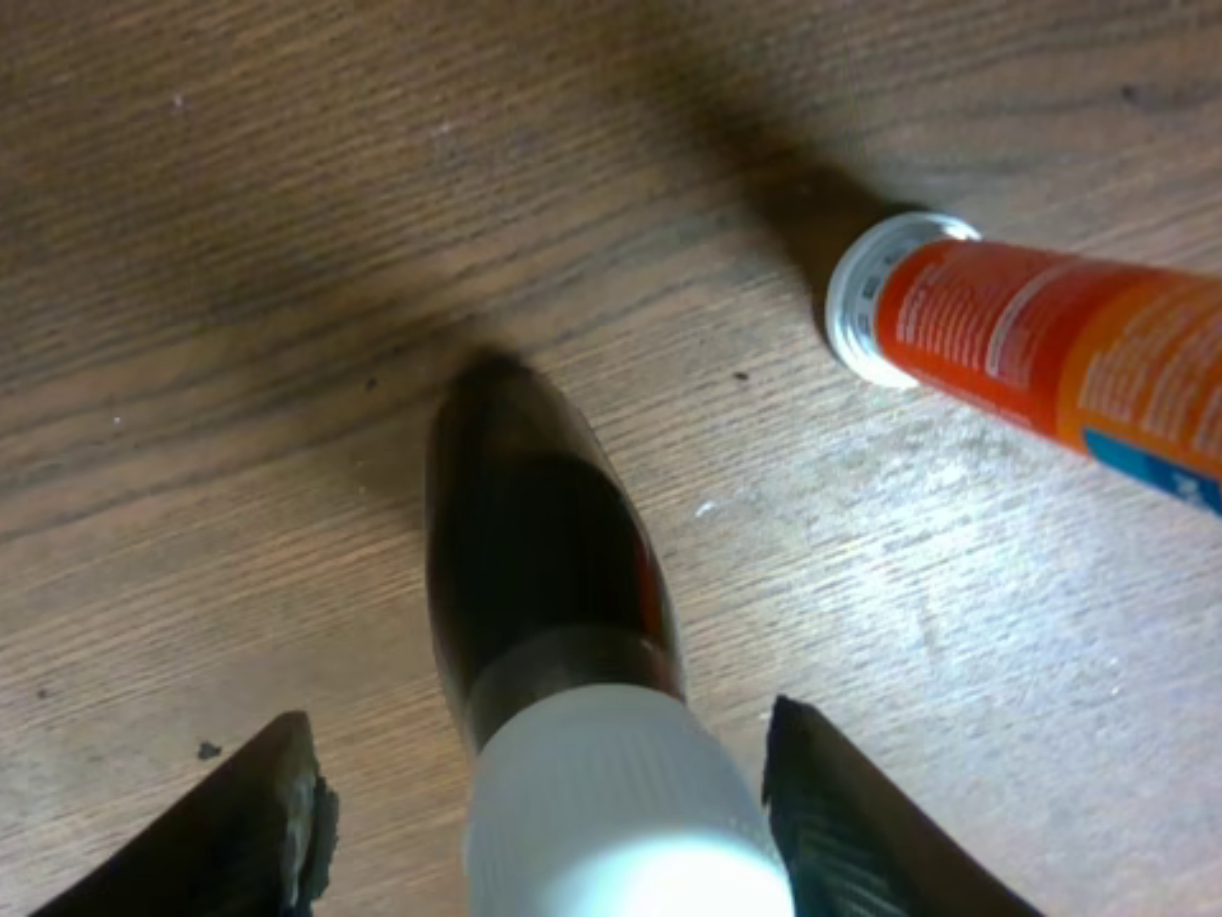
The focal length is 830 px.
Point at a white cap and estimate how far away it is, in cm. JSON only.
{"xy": [614, 826], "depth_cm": 7.0}
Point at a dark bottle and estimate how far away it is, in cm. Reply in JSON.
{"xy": [548, 597], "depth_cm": 9.9}
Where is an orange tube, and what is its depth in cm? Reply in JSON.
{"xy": [1159, 368], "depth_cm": 9.6}
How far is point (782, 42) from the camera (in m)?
0.150
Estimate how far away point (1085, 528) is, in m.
0.194
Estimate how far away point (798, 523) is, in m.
0.186
